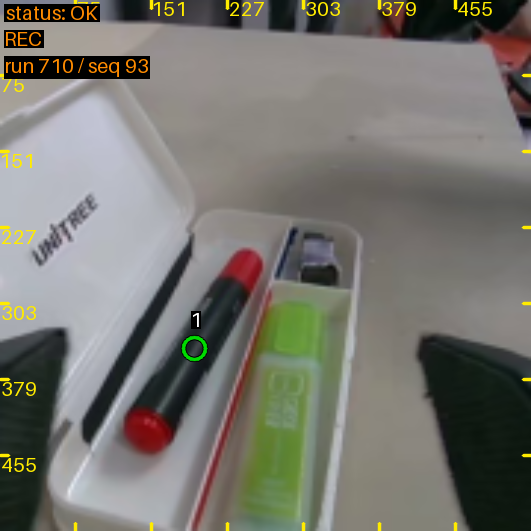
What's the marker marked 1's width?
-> 1.8 centimeters
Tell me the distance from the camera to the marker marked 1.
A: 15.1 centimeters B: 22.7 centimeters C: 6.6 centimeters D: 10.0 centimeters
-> B
